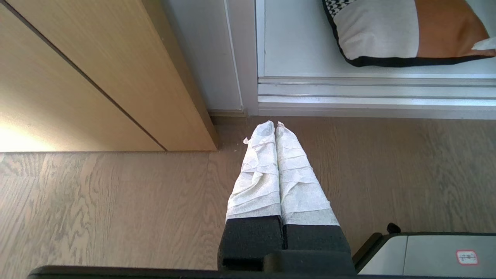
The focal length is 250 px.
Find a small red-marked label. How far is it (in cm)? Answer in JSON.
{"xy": [465, 255], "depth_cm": 42.1}
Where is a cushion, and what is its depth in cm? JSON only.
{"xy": [395, 33], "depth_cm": 66.1}
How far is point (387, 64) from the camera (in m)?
0.700
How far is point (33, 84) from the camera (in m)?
0.436
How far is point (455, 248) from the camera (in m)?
0.424
